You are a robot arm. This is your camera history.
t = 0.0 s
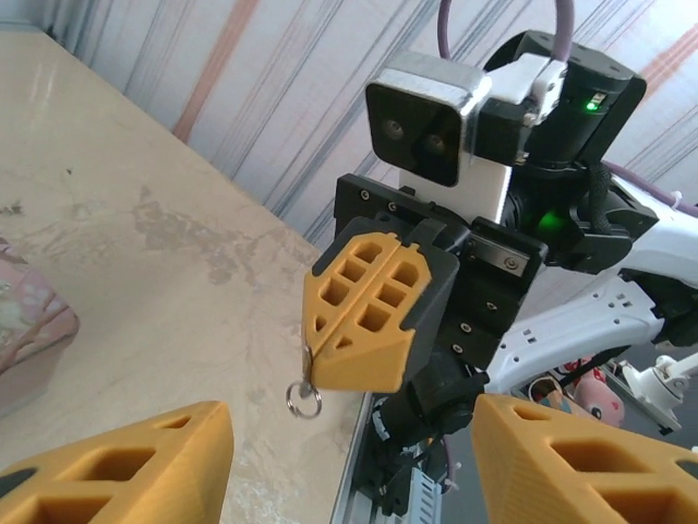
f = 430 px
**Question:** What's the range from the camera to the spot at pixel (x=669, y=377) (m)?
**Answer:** 1.173m

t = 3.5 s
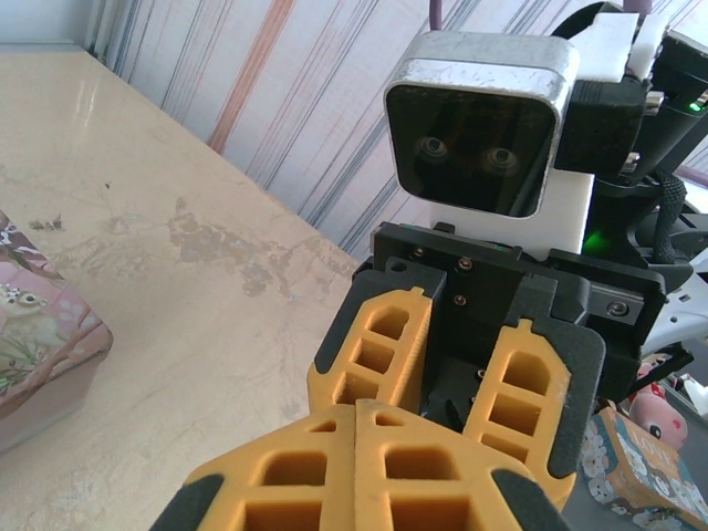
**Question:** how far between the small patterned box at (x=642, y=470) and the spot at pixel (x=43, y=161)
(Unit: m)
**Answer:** 0.884m

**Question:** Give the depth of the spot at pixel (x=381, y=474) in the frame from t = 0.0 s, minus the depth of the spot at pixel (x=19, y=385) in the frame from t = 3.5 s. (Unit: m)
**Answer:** 0.219m

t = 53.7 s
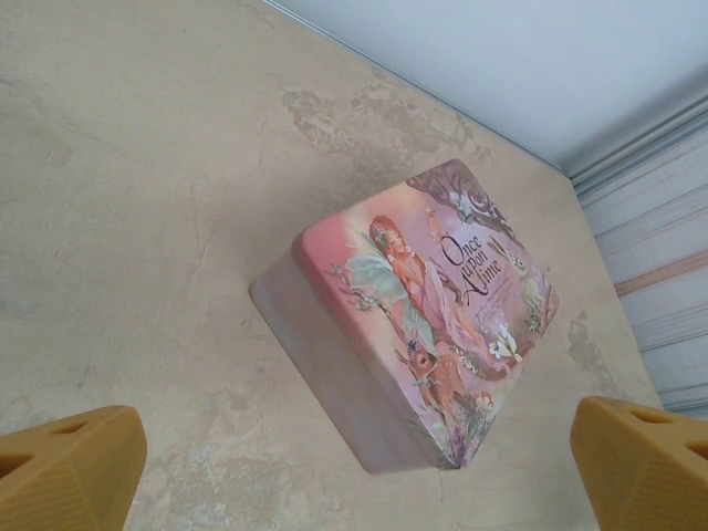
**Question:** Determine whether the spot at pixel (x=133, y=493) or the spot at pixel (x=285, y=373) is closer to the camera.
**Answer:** the spot at pixel (x=133, y=493)

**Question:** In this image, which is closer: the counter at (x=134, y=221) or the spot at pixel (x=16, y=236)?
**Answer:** the spot at pixel (x=16, y=236)

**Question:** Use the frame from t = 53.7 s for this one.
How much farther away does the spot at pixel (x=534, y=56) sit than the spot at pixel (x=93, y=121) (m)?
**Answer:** 0.401m

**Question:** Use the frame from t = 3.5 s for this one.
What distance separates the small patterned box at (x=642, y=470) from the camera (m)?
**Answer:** 0.613m

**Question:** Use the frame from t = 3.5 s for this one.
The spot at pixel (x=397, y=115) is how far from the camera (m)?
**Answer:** 0.114m

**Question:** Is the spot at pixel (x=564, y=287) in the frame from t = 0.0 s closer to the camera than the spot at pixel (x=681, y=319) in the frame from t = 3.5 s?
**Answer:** no

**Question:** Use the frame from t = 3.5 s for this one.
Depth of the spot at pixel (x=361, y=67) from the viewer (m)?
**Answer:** 0.653m

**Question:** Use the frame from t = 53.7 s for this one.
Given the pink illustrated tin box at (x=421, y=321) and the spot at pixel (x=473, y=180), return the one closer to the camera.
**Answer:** the pink illustrated tin box at (x=421, y=321)

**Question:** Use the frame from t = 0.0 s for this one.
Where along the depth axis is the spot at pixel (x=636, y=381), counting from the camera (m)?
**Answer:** 1.203m

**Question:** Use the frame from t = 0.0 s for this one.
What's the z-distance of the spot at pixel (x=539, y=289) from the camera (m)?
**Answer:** 0.698m

